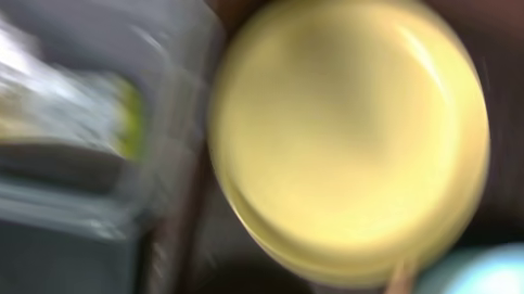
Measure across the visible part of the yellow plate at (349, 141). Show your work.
True span ≈ 18.3 cm
Opposite edges: (209, 143), (488, 143)
Span in pixels = 488 - 209 = 279 px
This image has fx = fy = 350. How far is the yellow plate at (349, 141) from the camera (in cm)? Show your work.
Depth = focal length * true span / span in pixels = 350 * 18.3 / 279 = 23.0 cm
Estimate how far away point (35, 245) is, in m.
0.228
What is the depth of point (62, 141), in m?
0.217
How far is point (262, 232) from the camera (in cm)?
23.9
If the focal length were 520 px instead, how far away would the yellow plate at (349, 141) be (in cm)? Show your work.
Depth = focal length * true span / span in pixels = 520 * 18.3 / 279 = 34.1 cm
